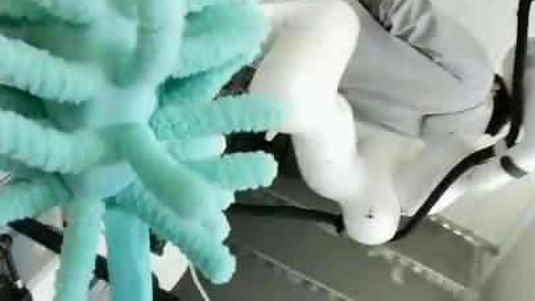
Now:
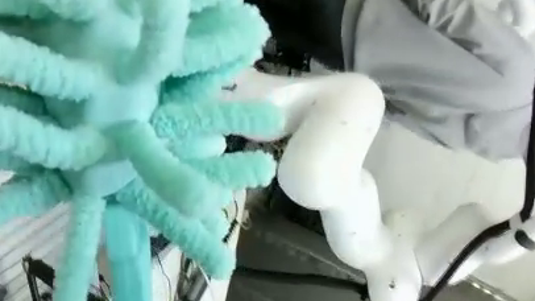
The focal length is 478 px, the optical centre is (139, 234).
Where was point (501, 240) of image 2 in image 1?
[485, 167]
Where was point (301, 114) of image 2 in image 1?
[272, 35]
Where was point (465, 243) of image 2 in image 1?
[446, 171]
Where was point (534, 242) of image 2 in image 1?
[520, 169]
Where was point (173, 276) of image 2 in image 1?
hidden
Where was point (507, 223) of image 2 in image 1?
[491, 149]
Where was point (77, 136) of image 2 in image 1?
moved
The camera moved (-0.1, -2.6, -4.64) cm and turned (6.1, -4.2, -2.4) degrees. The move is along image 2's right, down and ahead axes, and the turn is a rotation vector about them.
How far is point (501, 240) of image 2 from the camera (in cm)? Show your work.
Match in image 1: (485, 167)
Lens distortion: too large to triangulate
Depth by eye ≈ 59.4 cm
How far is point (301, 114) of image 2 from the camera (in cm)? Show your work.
Match in image 1: (272, 35)
Lens distortion: too large to triangulate
Depth by eye ≈ 70.3 cm
